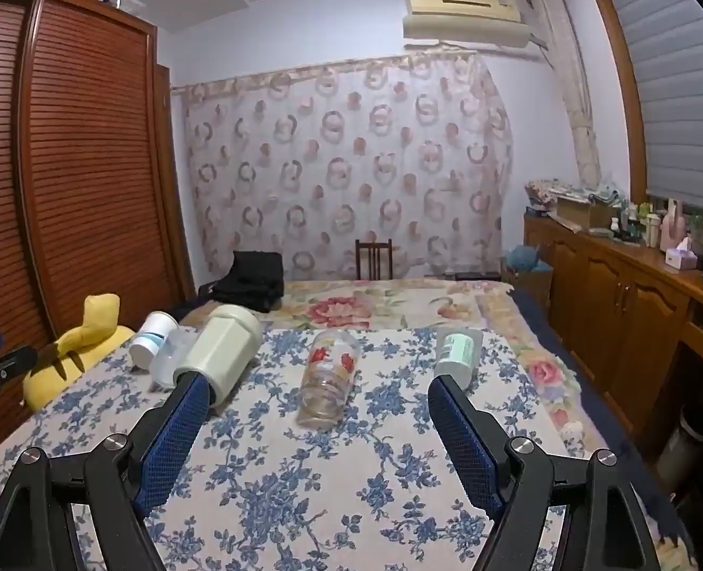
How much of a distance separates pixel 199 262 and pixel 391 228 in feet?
4.732

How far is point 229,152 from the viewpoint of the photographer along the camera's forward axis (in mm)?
2042

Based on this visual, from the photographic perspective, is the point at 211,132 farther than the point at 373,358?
Yes

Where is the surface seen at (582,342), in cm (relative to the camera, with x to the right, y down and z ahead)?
(117.0, 28.0, 133.1)

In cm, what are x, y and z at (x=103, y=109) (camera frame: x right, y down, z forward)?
(-89.4, -66.4, 81.8)

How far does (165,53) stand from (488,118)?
246.5 centimetres

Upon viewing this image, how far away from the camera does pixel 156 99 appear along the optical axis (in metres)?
1.113

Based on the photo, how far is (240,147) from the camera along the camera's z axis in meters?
2.028

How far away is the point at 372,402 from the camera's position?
0.366 meters

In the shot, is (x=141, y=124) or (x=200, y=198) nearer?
(x=141, y=124)

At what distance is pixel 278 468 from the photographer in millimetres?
270

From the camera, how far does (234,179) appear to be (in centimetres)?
209.9

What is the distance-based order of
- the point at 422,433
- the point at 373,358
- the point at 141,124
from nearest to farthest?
the point at 422,433
the point at 373,358
the point at 141,124

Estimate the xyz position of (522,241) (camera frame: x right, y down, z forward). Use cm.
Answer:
(121.1, -30.5, 207.7)

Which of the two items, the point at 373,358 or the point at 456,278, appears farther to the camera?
the point at 456,278

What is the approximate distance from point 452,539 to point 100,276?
119.8 centimetres

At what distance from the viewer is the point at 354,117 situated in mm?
1930

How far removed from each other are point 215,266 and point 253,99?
1.261 m

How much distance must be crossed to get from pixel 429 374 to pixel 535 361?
0.629 meters

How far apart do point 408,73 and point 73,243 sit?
205.9 cm

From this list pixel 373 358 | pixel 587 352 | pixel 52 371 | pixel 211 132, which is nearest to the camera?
pixel 373 358

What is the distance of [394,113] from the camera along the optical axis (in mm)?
1895

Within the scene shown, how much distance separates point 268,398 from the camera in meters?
0.377
